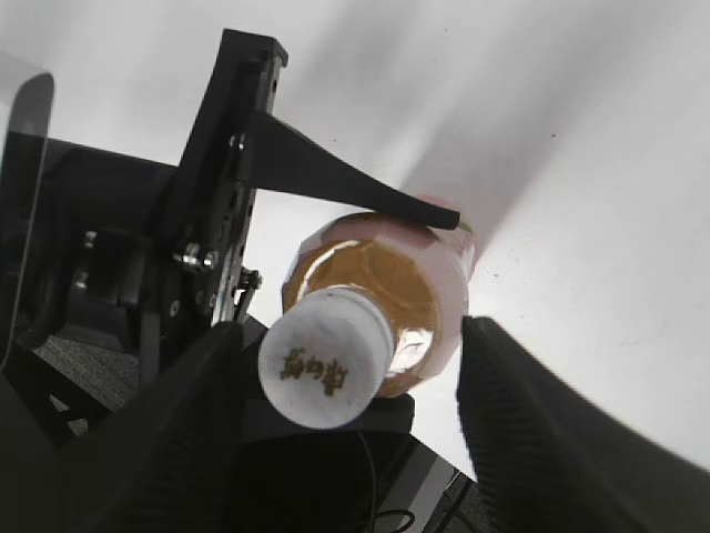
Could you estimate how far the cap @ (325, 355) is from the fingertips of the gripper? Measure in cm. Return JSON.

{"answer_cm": 0.6}

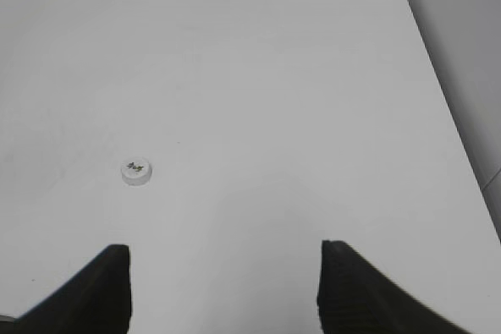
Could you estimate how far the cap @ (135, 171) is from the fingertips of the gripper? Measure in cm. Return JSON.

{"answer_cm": 31.9}

